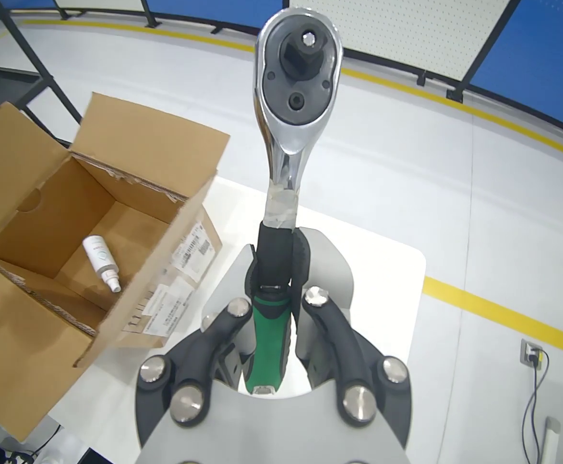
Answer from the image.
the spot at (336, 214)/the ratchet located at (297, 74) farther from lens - The spot at (336, 214).
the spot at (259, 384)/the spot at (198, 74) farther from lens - The spot at (198, 74).
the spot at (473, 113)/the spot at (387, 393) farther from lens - The spot at (473, 113).
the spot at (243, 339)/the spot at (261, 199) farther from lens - The spot at (261, 199).
